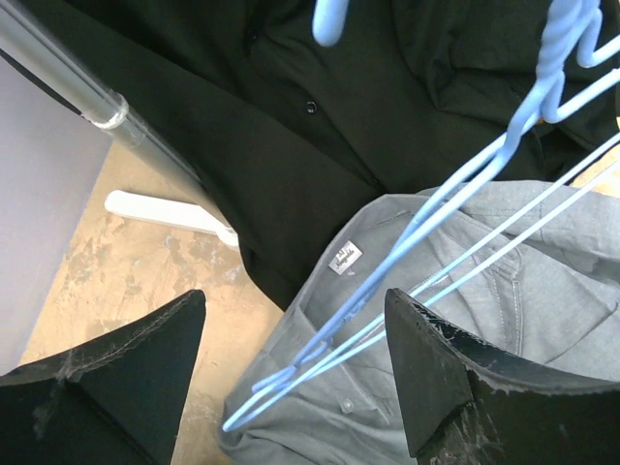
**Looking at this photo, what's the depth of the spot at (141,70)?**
That's 27.5 cm.

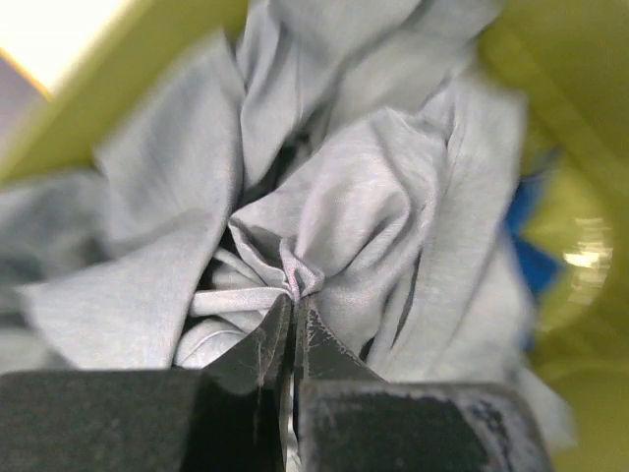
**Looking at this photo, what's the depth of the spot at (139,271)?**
That's 18.0 cm.

